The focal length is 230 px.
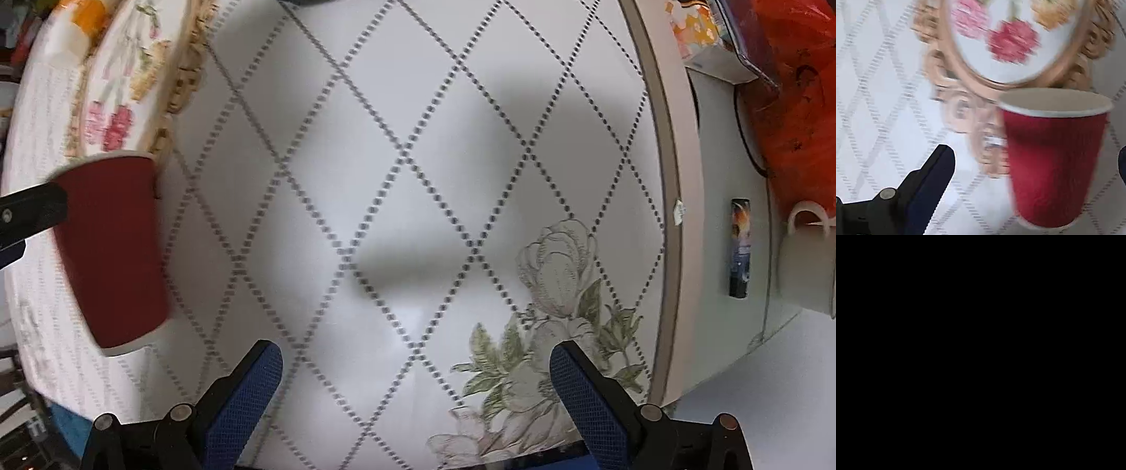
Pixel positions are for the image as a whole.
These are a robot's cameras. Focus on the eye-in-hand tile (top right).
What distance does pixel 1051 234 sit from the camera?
24.8 cm

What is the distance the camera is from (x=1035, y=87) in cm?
22.4

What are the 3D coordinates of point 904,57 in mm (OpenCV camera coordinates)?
(-93, -66, 250)

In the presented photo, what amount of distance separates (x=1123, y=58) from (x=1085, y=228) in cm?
21.2

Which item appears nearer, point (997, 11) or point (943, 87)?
point (997, 11)

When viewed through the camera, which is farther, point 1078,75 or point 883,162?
point 883,162

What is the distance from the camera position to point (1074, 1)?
20.1cm

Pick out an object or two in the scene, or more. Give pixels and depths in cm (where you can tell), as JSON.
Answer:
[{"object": "white diamond-patterned tablecloth", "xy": [849, 54], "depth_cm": 26.8}, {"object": "red paper cup", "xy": [1052, 157]}]

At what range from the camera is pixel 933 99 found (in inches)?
9.83

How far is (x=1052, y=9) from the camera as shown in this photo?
20.8cm

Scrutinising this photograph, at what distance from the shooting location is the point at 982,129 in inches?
9.58

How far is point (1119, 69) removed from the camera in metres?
0.20

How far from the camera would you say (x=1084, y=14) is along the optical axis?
0.20 meters

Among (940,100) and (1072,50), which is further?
(940,100)

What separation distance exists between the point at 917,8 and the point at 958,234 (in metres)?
0.28

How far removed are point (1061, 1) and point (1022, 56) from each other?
0.07 meters

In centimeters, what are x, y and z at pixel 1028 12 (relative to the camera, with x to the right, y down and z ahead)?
(4.7, -10.9, 21.4)

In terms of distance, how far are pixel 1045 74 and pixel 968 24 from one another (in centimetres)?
9.9
